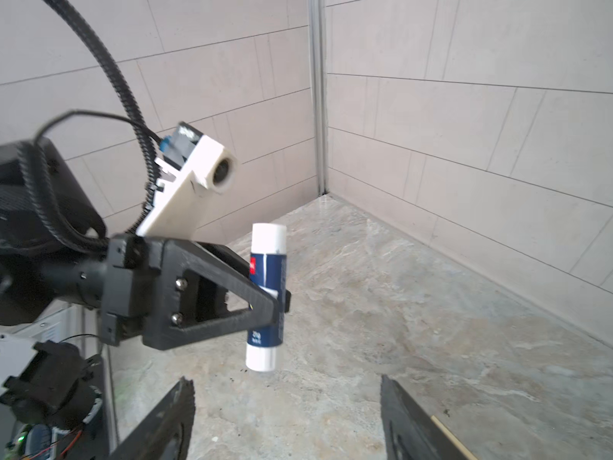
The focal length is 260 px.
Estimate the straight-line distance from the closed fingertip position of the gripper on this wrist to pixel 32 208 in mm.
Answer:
193

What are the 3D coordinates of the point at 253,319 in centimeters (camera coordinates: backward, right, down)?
(-15.6, -3.4, 5.3)

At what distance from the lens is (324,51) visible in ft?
2.404

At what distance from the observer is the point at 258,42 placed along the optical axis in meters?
0.652

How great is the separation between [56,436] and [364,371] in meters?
0.501

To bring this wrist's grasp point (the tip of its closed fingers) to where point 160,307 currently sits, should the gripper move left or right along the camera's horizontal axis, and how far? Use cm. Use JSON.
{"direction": "left", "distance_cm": 8.5}

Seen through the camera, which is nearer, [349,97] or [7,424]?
[7,424]

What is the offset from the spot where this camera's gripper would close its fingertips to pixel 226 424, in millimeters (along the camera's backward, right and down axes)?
(-289, -117, 229)

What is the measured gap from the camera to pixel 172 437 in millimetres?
69

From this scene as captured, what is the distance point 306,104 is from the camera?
79.1 cm

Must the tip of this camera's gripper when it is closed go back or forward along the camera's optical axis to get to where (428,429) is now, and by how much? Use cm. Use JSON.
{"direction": "back", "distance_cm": 2.2}

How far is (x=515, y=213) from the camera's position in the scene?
518 millimetres

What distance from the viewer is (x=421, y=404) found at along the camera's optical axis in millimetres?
394

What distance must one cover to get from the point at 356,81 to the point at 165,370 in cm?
74.9

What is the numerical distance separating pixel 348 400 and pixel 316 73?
0.747 meters

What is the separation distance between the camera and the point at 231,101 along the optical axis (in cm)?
66.5

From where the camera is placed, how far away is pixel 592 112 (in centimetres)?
40.4

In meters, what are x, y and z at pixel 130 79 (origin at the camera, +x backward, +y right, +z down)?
(-0.529, -0.368, -0.292)

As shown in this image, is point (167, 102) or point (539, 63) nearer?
point (539, 63)

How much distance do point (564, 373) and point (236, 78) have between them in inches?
32.83

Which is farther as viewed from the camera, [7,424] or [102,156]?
[102,156]

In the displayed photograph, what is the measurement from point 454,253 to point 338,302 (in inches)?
12.24

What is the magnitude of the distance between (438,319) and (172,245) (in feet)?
1.658

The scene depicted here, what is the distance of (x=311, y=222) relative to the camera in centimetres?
78.3

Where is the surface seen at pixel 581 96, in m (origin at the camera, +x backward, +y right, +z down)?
(-0.406, 0.377, -0.171)

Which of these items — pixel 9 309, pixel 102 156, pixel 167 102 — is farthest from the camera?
pixel 167 102

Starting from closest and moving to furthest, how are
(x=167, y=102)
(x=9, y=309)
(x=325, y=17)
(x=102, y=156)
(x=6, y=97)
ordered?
(x=9, y=309) → (x=6, y=97) → (x=102, y=156) → (x=167, y=102) → (x=325, y=17)
